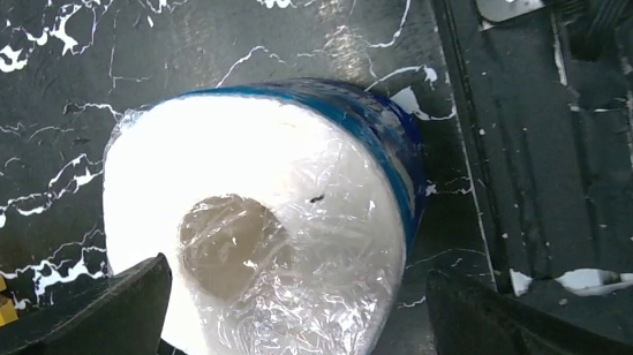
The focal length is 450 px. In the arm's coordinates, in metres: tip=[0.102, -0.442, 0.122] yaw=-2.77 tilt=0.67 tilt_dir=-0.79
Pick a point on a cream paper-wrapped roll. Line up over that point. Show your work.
Cream paper-wrapped roll: at (277, 194)
Going straight down, the gripper lands at: (295, 271)
Offset right in the picture: about -0.002 m
Offset up in the picture: about 0.028 m
Picture right, in the arm's axes = (cos(yaw), sin(yaw)) = (cos(-2.77), sin(-2.77)) = (-0.932, -0.363)
Picture up, in the arm's axes = (-sin(yaw), cos(yaw)) = (0.363, -0.932)
Move = offset right * picture right + offset up * picture up = -0.002 * (-0.932, -0.363) + 0.028 * (0.363, -0.932) = (0.012, -0.025) m
New position = tip + move = (0.102, -0.442) + (0.012, -0.025) = (0.114, -0.467) m
Length of the move = sqrt(0.012^2 + (-0.025)^2) = 0.028 m
Lined up already (within 0.02 m)? 0.028 >= 0.02, so no
